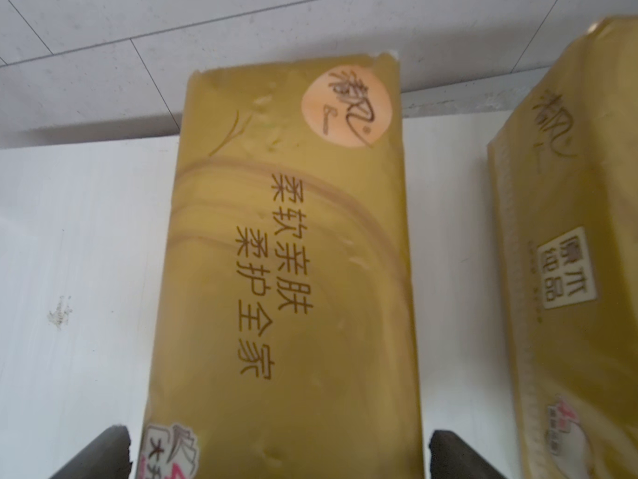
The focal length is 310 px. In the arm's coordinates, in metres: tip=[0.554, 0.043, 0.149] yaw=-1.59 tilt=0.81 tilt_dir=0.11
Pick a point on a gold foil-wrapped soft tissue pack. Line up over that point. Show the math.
Gold foil-wrapped soft tissue pack: at (614, 149)
Where the gripper would land: (296, 417)
Gap right in the picture ≈ 0.106 m
Gap up in the picture ≈ 0.080 m
Picture right, in the arm's axes = (cos(yaw), sin(yaw)) = (cos(-1.59), sin(-1.59)) = (-0.019, -1.000)
Picture up, in the arm's axes = (-sin(yaw), cos(yaw)) = (1.000, -0.019)
Move = gap right × picture right + gap up × picture up = 0.106 × (-0.019, -1.000) + 0.080 × (1.000, -0.019) = (0.078, -0.108) m
Goal = tip + move = (0.554, 0.043) + (0.078, -0.108) = (0.632, -0.065) m
Length of the move = √(0.078² + (-0.108)²) = 0.133 m
Already lined up (within 0.02 m)? 0.133 ≥ 0.02, so no
